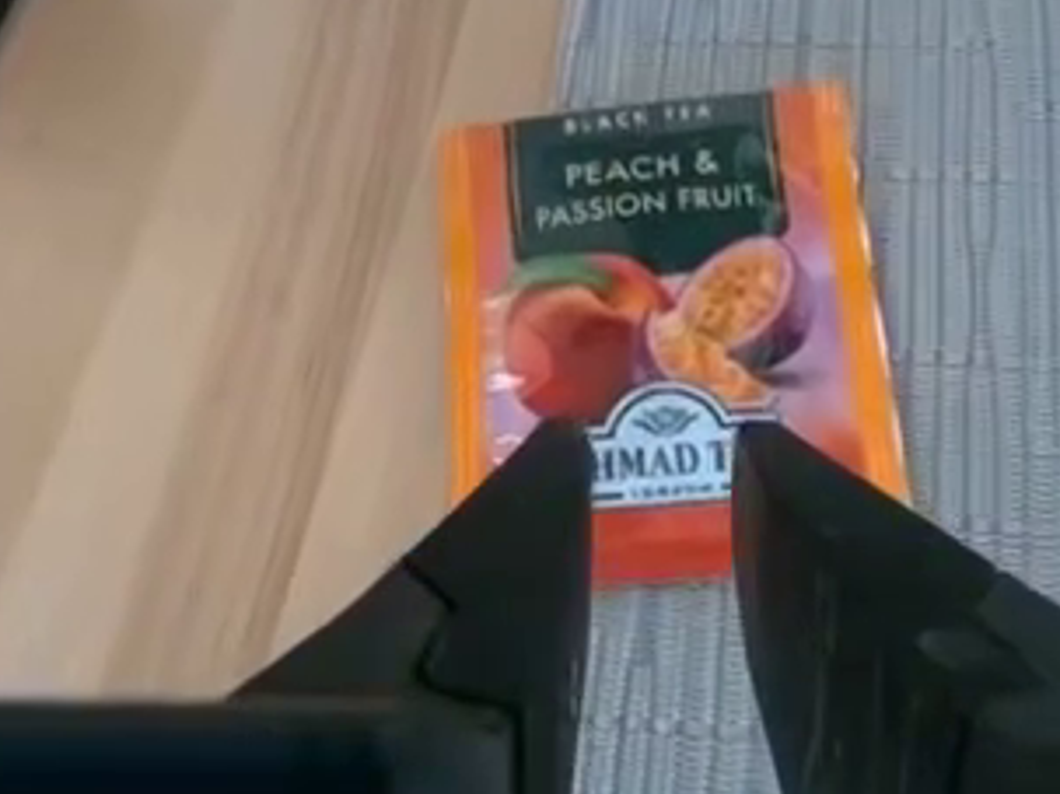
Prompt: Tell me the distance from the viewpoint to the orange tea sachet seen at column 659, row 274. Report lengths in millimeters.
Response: Estimated at 176 mm.

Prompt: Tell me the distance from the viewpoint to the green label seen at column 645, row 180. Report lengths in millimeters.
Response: Estimated at 183 mm.

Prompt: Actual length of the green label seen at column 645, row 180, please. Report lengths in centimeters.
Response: That's around 4.3 cm.

